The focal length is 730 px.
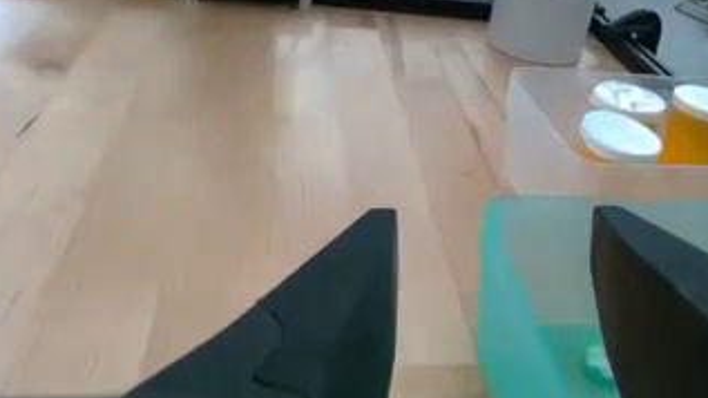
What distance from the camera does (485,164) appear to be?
1.661 ft

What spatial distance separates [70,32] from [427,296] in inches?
15.72

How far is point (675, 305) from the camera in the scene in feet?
0.26

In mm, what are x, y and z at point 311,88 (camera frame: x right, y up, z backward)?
(-32, 89, -576)

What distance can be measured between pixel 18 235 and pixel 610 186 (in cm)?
30.6

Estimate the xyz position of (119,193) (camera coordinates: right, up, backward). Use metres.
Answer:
(-0.131, 0.005, -0.428)

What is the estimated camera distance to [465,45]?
0.70 metres

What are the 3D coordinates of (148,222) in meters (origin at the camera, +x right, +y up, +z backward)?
(-0.110, -0.011, -0.409)

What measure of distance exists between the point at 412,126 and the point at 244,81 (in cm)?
13.8

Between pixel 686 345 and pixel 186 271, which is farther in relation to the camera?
pixel 186 271

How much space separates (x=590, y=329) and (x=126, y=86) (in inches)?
14.50

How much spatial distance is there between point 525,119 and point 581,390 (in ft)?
0.63

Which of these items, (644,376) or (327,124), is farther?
(327,124)

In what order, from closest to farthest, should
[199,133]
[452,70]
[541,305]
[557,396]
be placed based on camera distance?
1. [557,396]
2. [541,305]
3. [199,133]
4. [452,70]

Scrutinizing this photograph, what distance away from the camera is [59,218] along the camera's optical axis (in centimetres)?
40.2

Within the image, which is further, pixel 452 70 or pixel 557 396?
pixel 452 70

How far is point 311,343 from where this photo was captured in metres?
0.07

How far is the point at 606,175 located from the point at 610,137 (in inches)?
1.80

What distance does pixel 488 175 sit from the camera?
495mm

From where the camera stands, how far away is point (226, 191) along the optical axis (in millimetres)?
443

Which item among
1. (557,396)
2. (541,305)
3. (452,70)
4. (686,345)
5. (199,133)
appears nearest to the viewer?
(686,345)

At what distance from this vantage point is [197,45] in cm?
61.9

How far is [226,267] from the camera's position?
0.38 m
